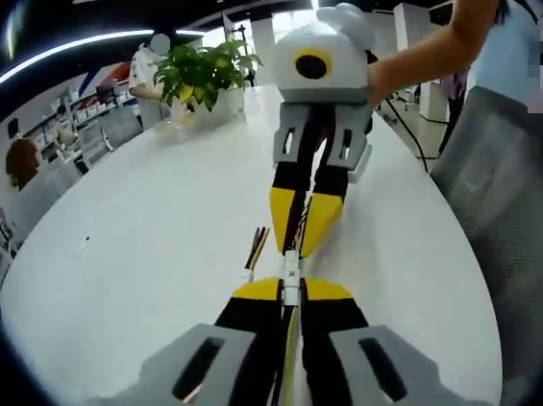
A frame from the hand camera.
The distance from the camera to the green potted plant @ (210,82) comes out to 54.9 cm.
